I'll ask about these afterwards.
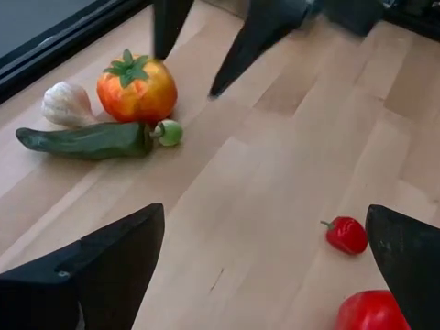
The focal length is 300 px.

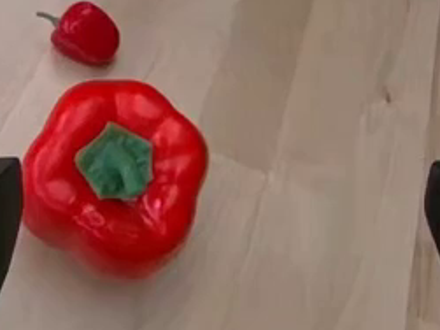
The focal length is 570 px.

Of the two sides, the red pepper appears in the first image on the right.
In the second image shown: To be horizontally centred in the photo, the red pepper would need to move right.
